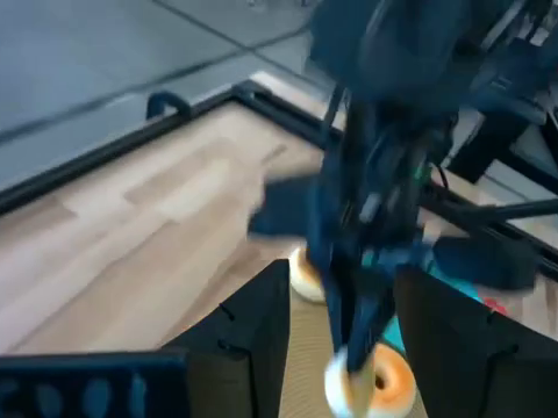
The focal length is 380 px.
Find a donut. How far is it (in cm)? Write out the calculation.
Location: (306, 285)
Opposite edges: (291, 254), (315, 302)
Span in the image = sqrt((315 - 291)^2 + (302 - 254)^2) = 54 px
Real span ≈ 6.7 cm
Distance from the camera = focal length * real span / span in the image = 380 * 6.7 / 54 = 47.1 cm
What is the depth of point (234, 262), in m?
0.468
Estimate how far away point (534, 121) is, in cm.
88.9
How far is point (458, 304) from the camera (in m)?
0.078
